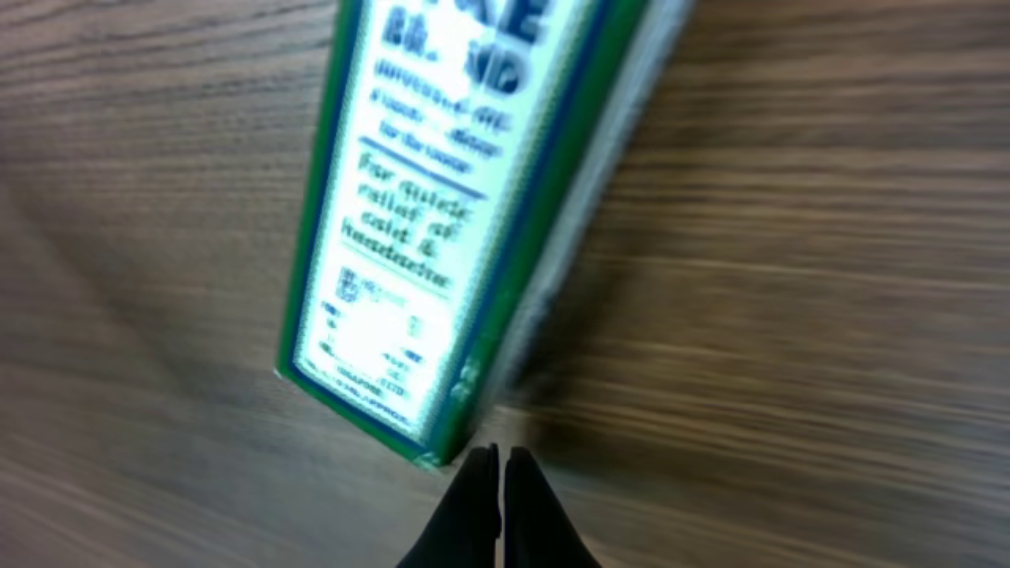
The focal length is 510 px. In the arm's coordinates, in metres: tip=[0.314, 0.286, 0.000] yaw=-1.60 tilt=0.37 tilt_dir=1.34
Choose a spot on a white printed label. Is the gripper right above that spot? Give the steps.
White printed label: at (458, 65)
Spot straight below the gripper: (515, 441)
Error right in the image: about 0.002 m
Error up in the image: about 0.068 m
Image right, in the arm's axes = (cos(yaw), sin(yaw)) = (cos(-1.60), sin(-1.60)) = (-0.029, -1.000)
Image up, in the arm's axes = (-sin(yaw), cos(yaw)) = (1.000, -0.029)
Move = error right * image right + error up * image up = 0.002 * (-0.029, -1.000) + 0.068 * (1.000, -0.029) = (0.068, -0.004) m
Target = tip + move = (0.314, 0.286) + (0.068, -0.004) = (0.382, 0.282) m
Distance to move = sqrt(0.068^2 + (-0.004)^2) = 0.068 m
Lined up (within 0.02 m)? 0.068 >= 0.02, so no
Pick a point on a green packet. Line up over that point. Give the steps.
Green packet: at (485, 95)
Spot straight below the gripper: (515, 441)
Error right in the image: about 0.005 m, ignoring height (the point only appears left of the landing spot because of the viewpoint)
Error up in the image: about 0.065 m
Image right, in the arm's axes = (cos(yaw), sin(yaw)) = (cos(-1.60), sin(-1.60)) = (-0.029, -1.000)
Image up, in the arm's axes = (-sin(yaw), cos(yaw)) = (1.000, -0.029)
Move = error right * image right + error up * image up = 0.005 * (-0.029, -1.000) + 0.065 * (1.000, -0.029) = (0.065, -0.007) m
Target = tip + move = (0.314, 0.286) + (0.065, -0.007) = (0.379, 0.279) m
Distance to move = sqrt(0.065^2 + (-0.007)^2) = 0.065 m
Lined up already (within 0.02 m)? 0.065 >= 0.02, so no
